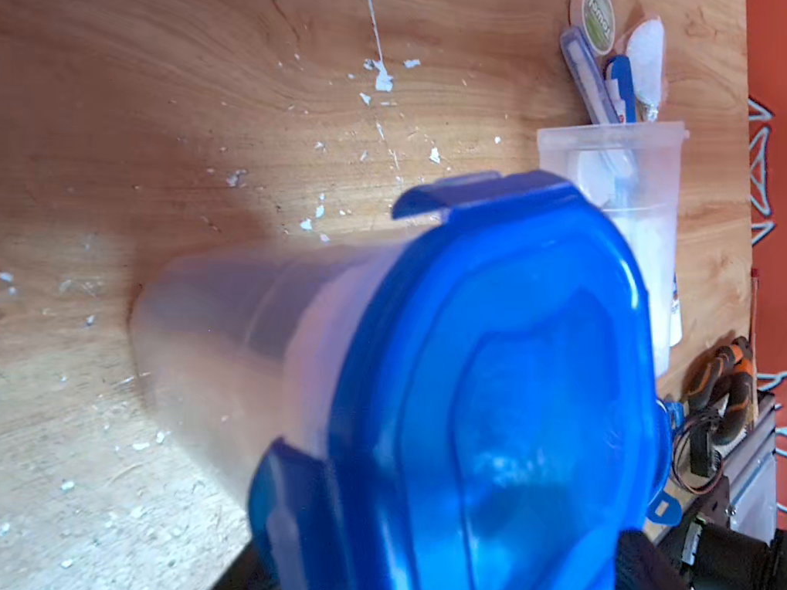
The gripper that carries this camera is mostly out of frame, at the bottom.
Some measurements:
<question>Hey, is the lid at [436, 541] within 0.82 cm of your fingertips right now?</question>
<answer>no</answer>
